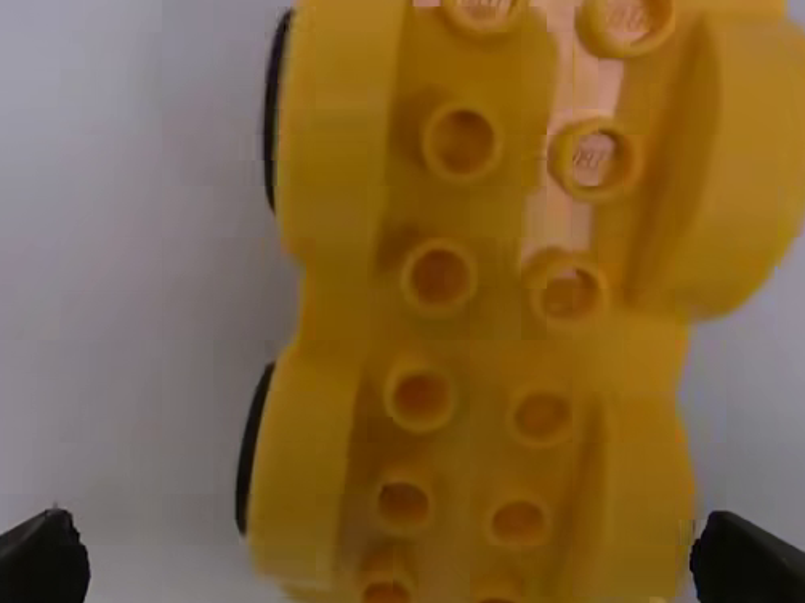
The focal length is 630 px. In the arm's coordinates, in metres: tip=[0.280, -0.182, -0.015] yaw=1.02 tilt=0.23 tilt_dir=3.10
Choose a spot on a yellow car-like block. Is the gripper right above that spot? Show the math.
Yellow car-like block: at (547, 141)
Going straight down, the gripper lands at: (384, 547)
Error right in the image ~ 0.019 m
Error up in the image ~ 0.059 m
Image right, in the arm's axes = (cos(yaw), sin(yaw)) = (cos(1.02), sin(1.02)) = (0.523, 0.852)
Image up, in the arm's axes = (-sin(yaw), cos(yaw)) = (-0.852, 0.523)
Move = error right * image right + error up * image up = 0.019 * (0.523, 0.852) + 0.059 * (-0.852, 0.523) = (-0.040, 0.047) m
Goal = tip + move = (0.280, -0.182) + (-0.040, 0.047) = (0.240, -0.135) m
Distance to move = sqrt((-0.040)**2 + 0.047**2) = 0.062 m
Lined up (within 0.02 m)? 0.062 >= 0.02, so no
